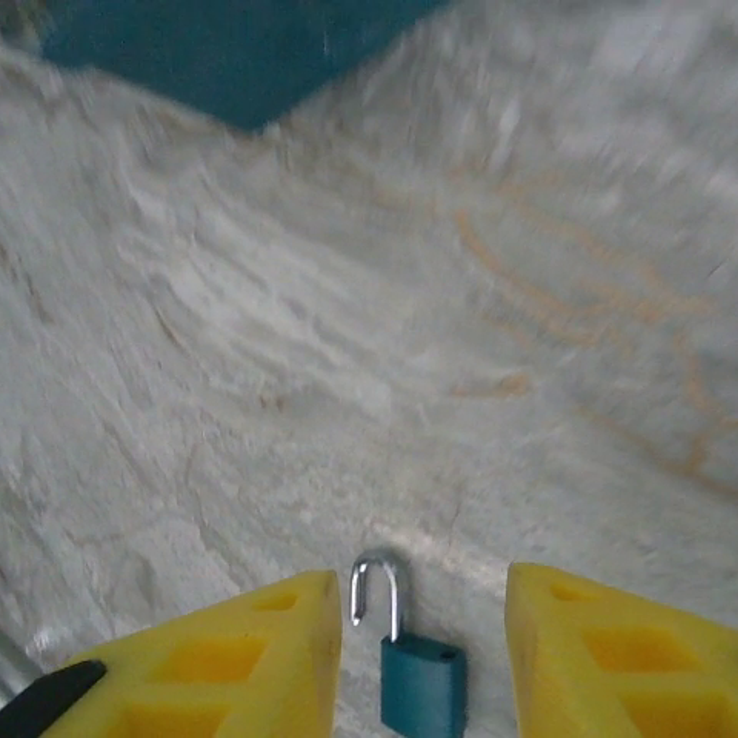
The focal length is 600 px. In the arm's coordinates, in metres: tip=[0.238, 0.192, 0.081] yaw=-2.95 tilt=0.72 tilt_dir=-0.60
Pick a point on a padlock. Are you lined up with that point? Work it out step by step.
Padlock: pixel (422, 686)
Spot straight below the gripper: (563, 516)
Error right in the picture ≈ -0.038 m
Error up in the picture ≈ -0.050 m
Picture right, in the arm's axes = (cos(yaw), sin(yaw)) = (cos(-2.95), sin(-2.95)) = (-0.982, -0.190)
Picture up, in the arm's axes = (-sin(yaw), cos(yaw)) = (0.190, -0.982)
Move = error right · picture right + error up · picture up = -0.038 · (-0.982, -0.190) + (-0.050) · (0.190, -0.982) = (0.028, 0.056) m
New position = tip + move = (0.238, 0.192) + (0.028, 0.056) = (0.266, 0.248) m
Distance to move = √(0.028² + 0.056²) = 0.063 m
Lined up (within 0.02 m)? 0.063 ≥ 0.02, so no
